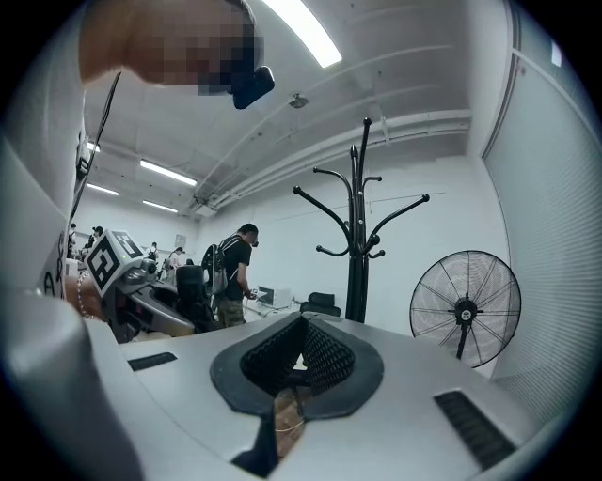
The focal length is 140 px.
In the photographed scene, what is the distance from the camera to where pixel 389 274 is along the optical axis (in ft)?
4.419

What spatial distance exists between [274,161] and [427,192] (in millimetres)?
2525

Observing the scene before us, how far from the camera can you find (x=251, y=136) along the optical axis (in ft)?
7.593

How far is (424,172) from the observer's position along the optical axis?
1.288m

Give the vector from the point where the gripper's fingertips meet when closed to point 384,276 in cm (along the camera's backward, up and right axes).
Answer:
(-127.1, -33.9, 89.0)

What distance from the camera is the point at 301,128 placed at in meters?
1.762

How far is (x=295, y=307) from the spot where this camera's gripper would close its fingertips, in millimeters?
1855

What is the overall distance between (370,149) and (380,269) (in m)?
1.698

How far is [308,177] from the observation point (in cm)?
232.5

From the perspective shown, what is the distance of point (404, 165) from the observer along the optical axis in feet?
4.743

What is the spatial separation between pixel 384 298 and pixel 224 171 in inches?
157.99

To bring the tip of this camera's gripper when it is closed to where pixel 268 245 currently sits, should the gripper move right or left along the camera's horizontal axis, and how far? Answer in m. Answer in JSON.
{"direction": "left", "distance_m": 0.598}

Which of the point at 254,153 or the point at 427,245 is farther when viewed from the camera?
the point at 254,153

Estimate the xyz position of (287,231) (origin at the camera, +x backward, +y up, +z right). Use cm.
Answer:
(-231.3, 14.5, -24.4)

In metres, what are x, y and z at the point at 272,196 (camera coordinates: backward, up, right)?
(-2.783, 0.890, -0.609)

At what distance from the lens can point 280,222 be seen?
8.076ft

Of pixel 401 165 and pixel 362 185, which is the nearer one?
pixel 362 185

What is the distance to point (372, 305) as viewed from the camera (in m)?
1.376

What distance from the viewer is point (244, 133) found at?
2233 millimetres

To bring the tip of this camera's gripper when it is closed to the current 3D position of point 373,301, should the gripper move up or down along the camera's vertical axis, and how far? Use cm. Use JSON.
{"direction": "down", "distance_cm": 61.0}

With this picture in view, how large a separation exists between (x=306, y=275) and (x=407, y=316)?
1.320m

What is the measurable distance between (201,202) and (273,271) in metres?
3.191

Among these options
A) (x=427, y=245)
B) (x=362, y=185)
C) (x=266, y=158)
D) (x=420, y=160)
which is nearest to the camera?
(x=362, y=185)

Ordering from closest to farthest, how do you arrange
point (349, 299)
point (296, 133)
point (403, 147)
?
point (349, 299) < point (403, 147) < point (296, 133)

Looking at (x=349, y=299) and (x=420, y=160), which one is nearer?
(x=349, y=299)

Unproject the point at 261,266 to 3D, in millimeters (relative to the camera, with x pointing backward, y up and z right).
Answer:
(-2489, -472, -729)

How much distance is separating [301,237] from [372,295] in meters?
1.254
